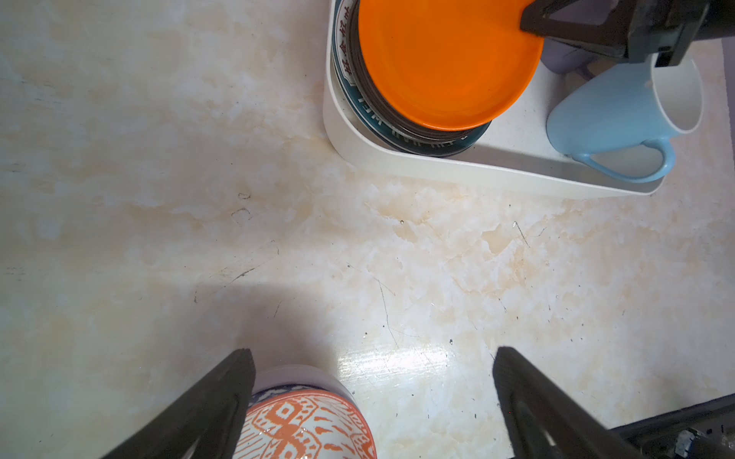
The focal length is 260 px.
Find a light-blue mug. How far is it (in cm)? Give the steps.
Location: (639, 104)
Opposite edges: (604, 72), (664, 175)
Apparent size = √((664 - 604)² + (175 - 72)²) = 119 px
Real size ≈ 10.9 cm
Depth = focal length · real size / apparent size = 260 · 10.9 / 119 = 23.8 cm
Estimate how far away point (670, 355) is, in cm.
37.1
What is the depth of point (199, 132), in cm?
20.4
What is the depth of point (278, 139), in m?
0.22
